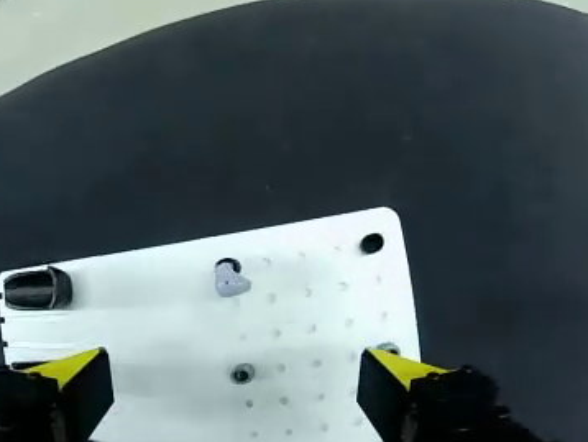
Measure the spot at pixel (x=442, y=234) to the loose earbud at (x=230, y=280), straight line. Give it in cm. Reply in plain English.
The real-world distance between the spot at pixel (x=442, y=234) and the loose earbud at (x=230, y=280) is approximately 12.6 centimeters.
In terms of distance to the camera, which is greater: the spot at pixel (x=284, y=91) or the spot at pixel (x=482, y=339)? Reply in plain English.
Between the spot at pixel (x=284, y=91) and the spot at pixel (x=482, y=339), the greater distance from the camera belongs to the spot at pixel (x=284, y=91).
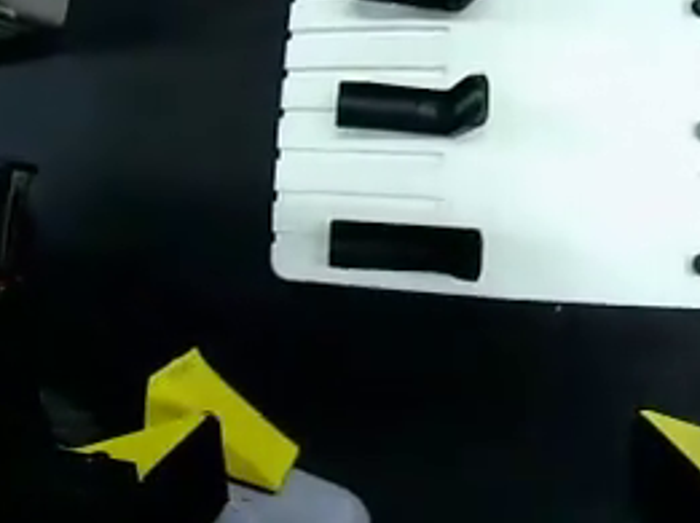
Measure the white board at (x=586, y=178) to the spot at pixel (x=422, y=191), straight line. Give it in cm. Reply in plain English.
The real-world distance between the white board at (x=586, y=178) and the spot at pixel (x=422, y=191) is approximately 7.2 centimeters.
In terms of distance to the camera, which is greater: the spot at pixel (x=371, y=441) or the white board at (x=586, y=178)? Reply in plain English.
Between the spot at pixel (x=371, y=441) and the white board at (x=586, y=178), the greater distance from the camera belongs to the spot at pixel (x=371, y=441).
